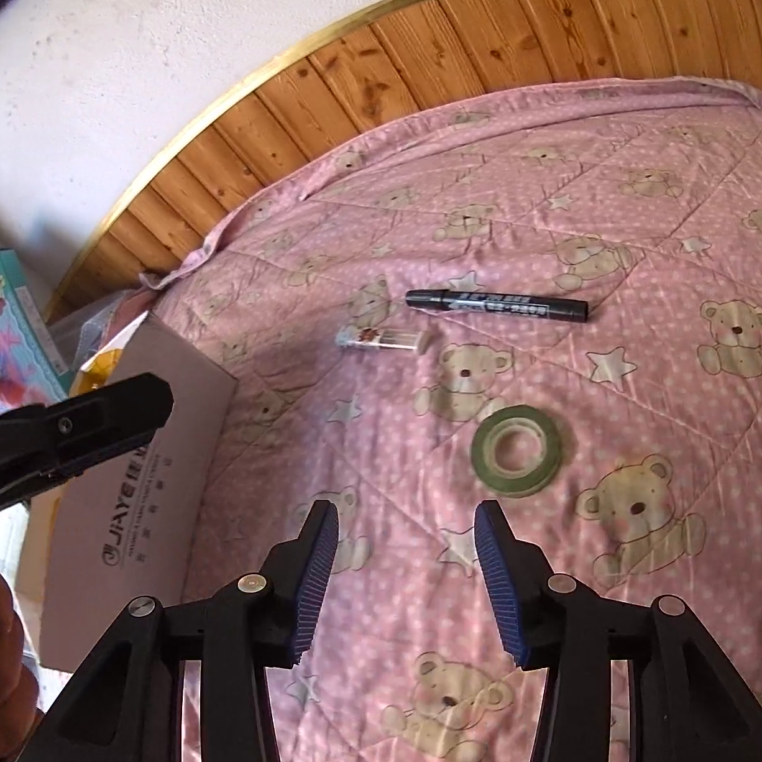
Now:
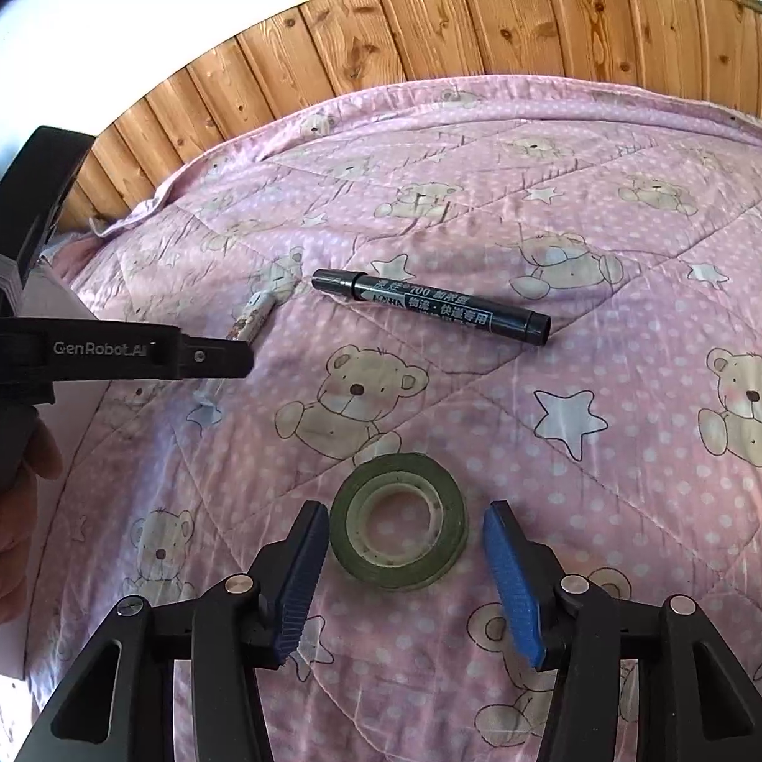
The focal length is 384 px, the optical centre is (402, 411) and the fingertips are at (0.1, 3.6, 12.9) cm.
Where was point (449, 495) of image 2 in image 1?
[546, 426]
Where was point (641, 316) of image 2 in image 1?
[649, 289]
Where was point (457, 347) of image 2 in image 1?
[528, 333]
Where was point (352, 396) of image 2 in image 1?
[463, 378]
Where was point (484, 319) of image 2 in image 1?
[543, 311]
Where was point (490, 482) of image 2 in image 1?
[570, 415]
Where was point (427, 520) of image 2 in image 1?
[535, 445]
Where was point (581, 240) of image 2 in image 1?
[598, 237]
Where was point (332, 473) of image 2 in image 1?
[462, 431]
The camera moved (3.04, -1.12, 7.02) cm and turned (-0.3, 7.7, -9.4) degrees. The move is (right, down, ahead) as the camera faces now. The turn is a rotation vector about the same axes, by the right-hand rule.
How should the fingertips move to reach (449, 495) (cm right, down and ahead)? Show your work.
Match in image 1: (546, 426)
Lens distortion: small
With the camera's turn undone = (546, 426) rotated by (0.3, -7.7, 9.4) degrees = (486, 442)
Shift in y = 442 - 495 = -53 px
Pixels from centre = 442 - 411 = 31 px
Depth = (focal length * move down - pixels from centre * move ahead) / shift = (384 * (-1.12) - 31 * 7.02) / (-53) = (-430.08 - 217.62) / (-53) = -647.7 / (-53) = 12.2 cm
Right of the camera = (x - centre x) * depth / focal length = (449 - 402) * 12.2 / 384 = 1.5 cm
Down from the camera = (y - centre y) * depth / focal length = (495 - 411) * 12.2 / 384 = 2.7 cm
From the fingertips = (right, down, depth) - fingertips = (1.5, 2.7, 12.2) - (0.1, 3.6, 12.9) = (1.4, -0.9, -0.7) cm
Between the fingers? maybe
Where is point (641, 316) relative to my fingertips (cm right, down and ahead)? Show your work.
Match in image 1: (649, 289)
Lens distortion: too large to triangulate
Estimated depth: about 14.5 cm
Right of the camera: about 10.8 cm
Down from the camera: about -4.3 cm
From the fingertips = (right, down, depth) - fingertips = (10.8, -4.3, 14.5) - (0.1, 3.6, 12.9) = (10.7, -7.9, 1.6) cm
Between the fingers? no
